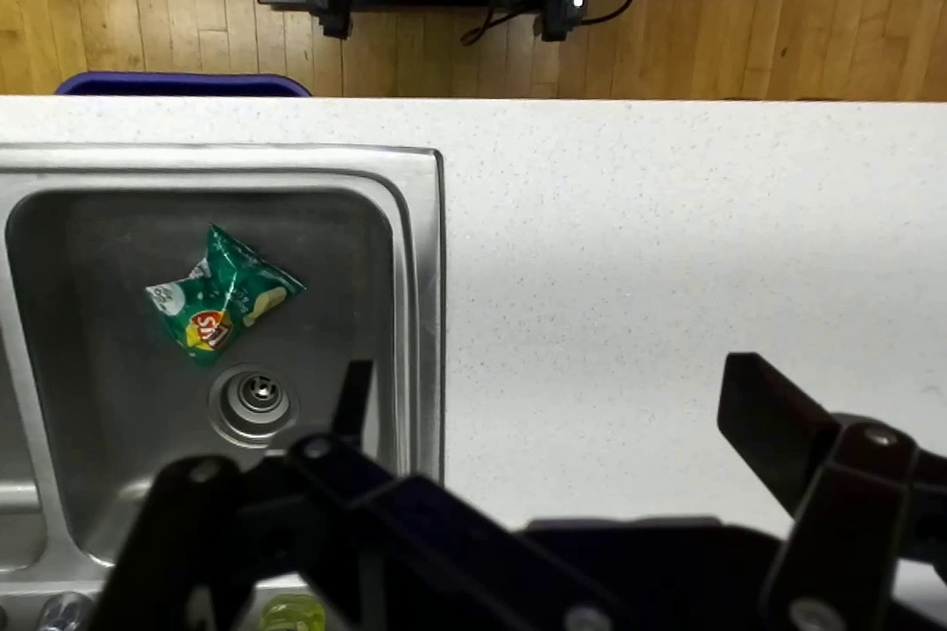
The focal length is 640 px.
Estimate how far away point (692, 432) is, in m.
0.684
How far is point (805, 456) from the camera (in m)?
0.123
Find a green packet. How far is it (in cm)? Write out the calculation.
Pixel: (221, 297)
Endpoints: (174, 338), (259, 255)
Span in pixels = √((259 − 174)² + (338 − 255)²) = 119 px
Actual span ≈ 12.5 cm
Depth = focal length × actual span / span in pixels = 640 × 12.5 / 119 = 67.2 cm
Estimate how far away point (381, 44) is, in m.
1.352
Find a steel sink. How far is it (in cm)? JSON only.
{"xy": [423, 263], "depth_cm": 60.8}
